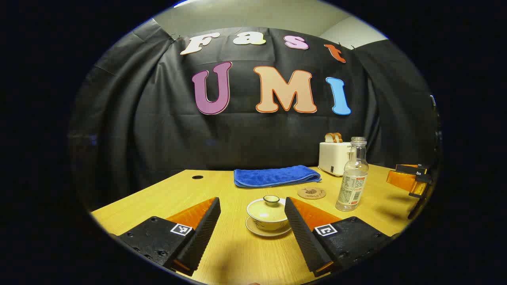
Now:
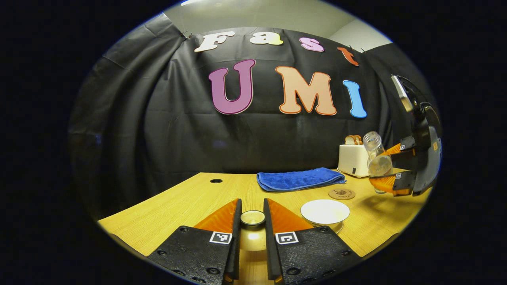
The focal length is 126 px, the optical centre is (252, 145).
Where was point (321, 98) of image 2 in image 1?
[300, 96]
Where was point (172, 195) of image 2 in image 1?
[157, 190]
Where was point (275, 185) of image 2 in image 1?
[247, 181]
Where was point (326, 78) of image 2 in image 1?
[307, 76]
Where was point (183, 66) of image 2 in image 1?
[169, 69]
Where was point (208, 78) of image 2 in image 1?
[191, 81]
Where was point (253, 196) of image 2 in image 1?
[226, 191]
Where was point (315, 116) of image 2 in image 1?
[294, 114]
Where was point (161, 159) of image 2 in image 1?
[150, 158]
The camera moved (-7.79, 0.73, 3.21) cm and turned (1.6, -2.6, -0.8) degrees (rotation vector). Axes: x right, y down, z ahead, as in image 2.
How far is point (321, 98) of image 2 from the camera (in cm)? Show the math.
Same point in image 1: (300, 96)
Lens distortion: too large to triangulate
Depth by eye ≈ 56.9 cm
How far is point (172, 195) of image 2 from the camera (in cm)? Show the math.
Same point in image 1: (157, 190)
Lens distortion: too large to triangulate
Depth by eye ≈ 31.4 cm
